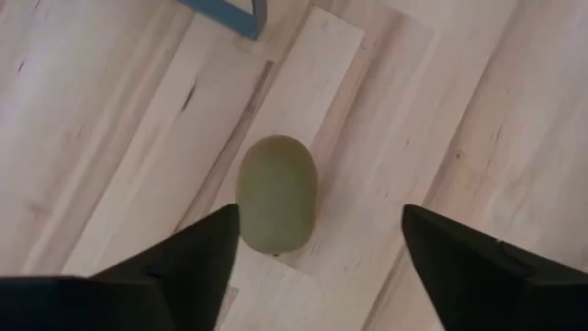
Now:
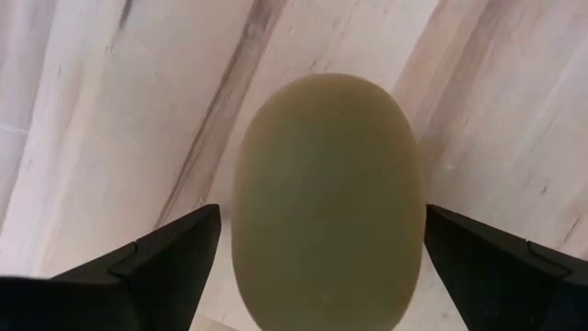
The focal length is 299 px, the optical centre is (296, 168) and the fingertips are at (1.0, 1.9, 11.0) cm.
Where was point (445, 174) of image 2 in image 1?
[335, 192]
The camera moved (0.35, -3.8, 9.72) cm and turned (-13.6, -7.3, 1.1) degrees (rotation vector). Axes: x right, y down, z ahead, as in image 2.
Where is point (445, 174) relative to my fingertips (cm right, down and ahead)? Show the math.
In image 1: (335, 192)
Lens distortion: small
Without the rotation = (335, 192) rotated by (13.6, 7.3, -1.1) degrees = (375, 119)
Shift in x = 375 - 445 = -70 px
Pixels from centre = 375 - 296 = 79 px
Depth = (focal length · move right - pixels from centre · move ahead) / shift = (299 · 0.35 - 79 · 9.72) / (-70) = (104.65 - 767.88) / (-70) = -663.23 / (-70) = 9.5 cm
Right of the camera = (x - centre x) · depth / focal length = (445 - 296) · 9.5 / 299 = 4.7 cm
Down from the camera = (y - centre y) · depth / focal length = (174 - 168) · 9.5 / 299 = 0.2 cm
Offset = (right, down, depth) - fingertips = (4.7, 0.2, 9.5) - (1.0, 1.9, 11.0) = (3.7, -1.7, -1.5) cm
Is that point where the fingertips would close? no
